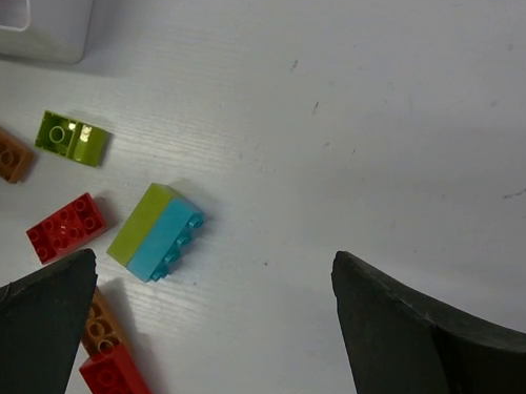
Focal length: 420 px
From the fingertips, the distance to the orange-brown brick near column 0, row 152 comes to 0.284 m.
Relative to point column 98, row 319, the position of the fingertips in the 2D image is higher.
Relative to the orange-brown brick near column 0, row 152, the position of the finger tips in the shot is lower.
